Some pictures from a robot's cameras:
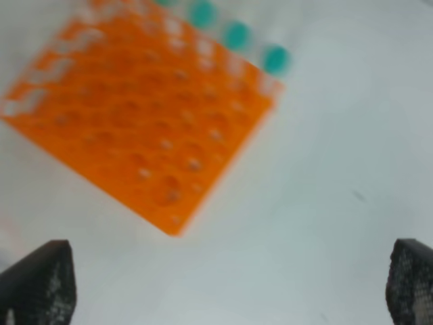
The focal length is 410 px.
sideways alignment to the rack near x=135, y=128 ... 7.4 centimeters to the left
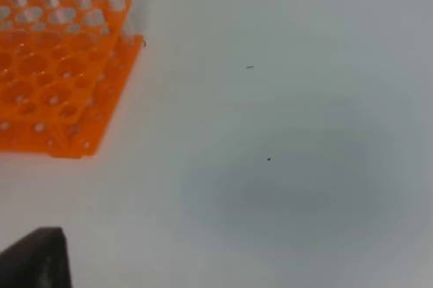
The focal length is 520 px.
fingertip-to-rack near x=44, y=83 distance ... 41.5 centimeters
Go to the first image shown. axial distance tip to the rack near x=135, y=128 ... 24.9 centimeters
